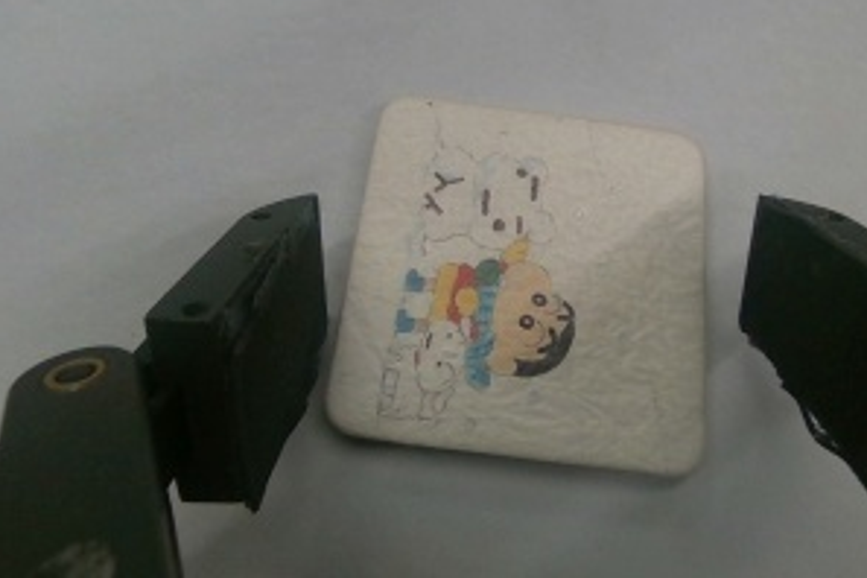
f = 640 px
need width of the white square coaster at [518, 343]
Answer: 56 mm.
